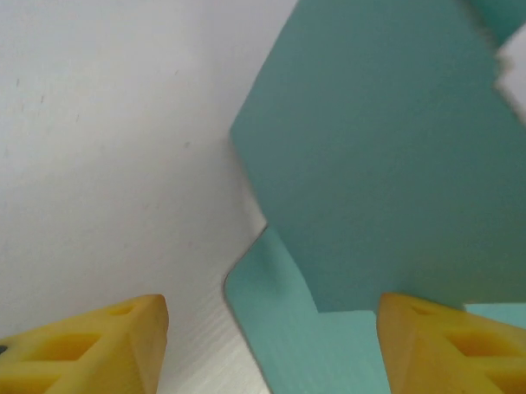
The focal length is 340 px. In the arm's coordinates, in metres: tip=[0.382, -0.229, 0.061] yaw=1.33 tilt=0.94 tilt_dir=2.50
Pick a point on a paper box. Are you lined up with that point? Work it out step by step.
Paper box: at (384, 151)
Spot straight below the gripper: (216, 313)
Offset right in the picture ≈ 0.011 m
Offset up in the picture ≈ 0.036 m
Picture right, in the arm's axes = (cos(yaw), sin(yaw)) = (cos(1.33), sin(1.33)) = (0.238, 0.971)
Picture up, in the arm's axes = (-sin(yaw), cos(yaw)) = (-0.971, 0.238)
Move = offset right · picture right + offset up · picture up = 0.011 · (0.238, 0.971) + 0.036 · (-0.971, 0.238) = (-0.032, 0.019) m
New position = tip + move = (0.382, -0.229) + (-0.032, 0.019) = (0.350, -0.210) m
Length of the move = √((-0.032)² + 0.019²) = 0.037 m
Lined up (within 0.02 m)? 0.037 ≥ 0.02, so no
